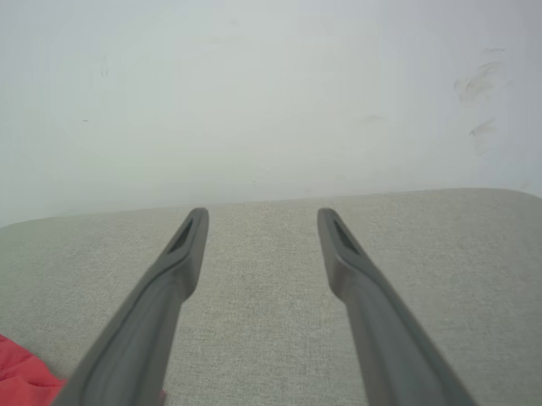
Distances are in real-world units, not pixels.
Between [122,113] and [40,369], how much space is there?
548 millimetres

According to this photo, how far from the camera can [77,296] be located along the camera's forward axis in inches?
13.30

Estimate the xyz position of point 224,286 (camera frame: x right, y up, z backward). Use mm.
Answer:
(-54, -96, -315)

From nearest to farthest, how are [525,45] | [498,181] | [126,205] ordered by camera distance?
1. [525,45]
2. [498,181]
3. [126,205]

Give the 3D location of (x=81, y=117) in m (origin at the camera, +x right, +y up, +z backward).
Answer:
(-0.467, 0.212, -0.646)

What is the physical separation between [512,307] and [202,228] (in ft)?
0.98

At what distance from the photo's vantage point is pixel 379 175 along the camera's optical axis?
2.043 feet

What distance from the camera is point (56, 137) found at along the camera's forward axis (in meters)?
0.69

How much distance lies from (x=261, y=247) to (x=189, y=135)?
38.8 cm

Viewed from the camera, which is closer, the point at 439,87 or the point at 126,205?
the point at 439,87

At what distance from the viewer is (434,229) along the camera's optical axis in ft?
1.14

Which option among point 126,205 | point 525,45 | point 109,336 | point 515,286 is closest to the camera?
point 109,336

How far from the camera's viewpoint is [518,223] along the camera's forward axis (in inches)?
13.52

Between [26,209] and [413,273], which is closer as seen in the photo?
[413,273]

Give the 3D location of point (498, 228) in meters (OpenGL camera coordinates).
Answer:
(0.277, -0.031, -0.338)

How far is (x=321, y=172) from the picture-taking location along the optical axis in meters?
0.64

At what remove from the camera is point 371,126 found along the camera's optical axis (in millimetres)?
569

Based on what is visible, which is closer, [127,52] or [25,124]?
[127,52]

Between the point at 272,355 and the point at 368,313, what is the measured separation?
0.21m

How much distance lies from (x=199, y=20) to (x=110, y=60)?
22.1 centimetres

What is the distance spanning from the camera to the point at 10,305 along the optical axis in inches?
13.44

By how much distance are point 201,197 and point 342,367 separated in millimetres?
573

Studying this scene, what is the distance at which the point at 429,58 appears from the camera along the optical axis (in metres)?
0.49
